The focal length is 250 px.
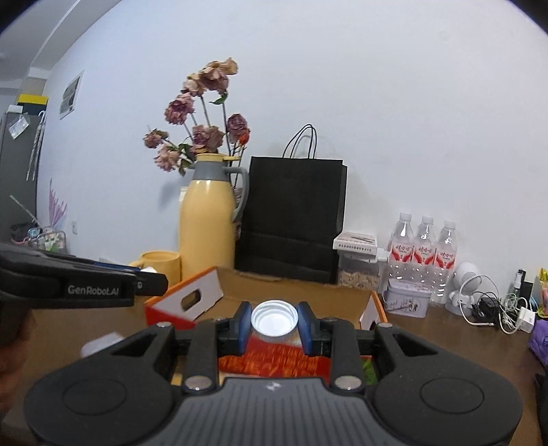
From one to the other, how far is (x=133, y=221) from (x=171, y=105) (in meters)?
0.658

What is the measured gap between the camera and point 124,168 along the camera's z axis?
0.994m

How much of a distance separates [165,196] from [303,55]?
70.4cm

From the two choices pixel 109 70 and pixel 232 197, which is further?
pixel 109 70

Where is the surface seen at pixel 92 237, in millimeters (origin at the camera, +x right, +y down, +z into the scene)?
(-1029, -56, 1184)

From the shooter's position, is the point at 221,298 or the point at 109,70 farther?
the point at 109,70

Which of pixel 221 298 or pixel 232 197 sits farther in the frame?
pixel 232 197

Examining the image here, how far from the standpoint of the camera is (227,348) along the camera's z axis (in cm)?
9.3

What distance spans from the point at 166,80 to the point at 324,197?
0.855m

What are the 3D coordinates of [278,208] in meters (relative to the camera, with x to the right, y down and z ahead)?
(0.012, -0.095, 0.624)

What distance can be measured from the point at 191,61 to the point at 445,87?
90.2 cm

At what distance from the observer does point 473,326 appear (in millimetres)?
436

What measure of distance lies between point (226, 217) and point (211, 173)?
0.106 metres

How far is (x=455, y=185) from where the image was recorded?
1.739 feet

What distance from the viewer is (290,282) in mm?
483

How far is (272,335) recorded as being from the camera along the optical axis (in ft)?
0.412

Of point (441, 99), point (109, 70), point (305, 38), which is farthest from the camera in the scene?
point (109, 70)

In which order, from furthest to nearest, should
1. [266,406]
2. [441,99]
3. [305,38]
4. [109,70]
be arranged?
[109,70] → [305,38] → [441,99] → [266,406]

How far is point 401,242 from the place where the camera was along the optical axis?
57.4 cm

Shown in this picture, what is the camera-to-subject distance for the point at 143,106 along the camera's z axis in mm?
902

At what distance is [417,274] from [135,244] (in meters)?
1.082

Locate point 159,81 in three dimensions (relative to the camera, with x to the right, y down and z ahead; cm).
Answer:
(-49.8, -72.0, 84.9)

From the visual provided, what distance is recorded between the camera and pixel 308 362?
26.1cm
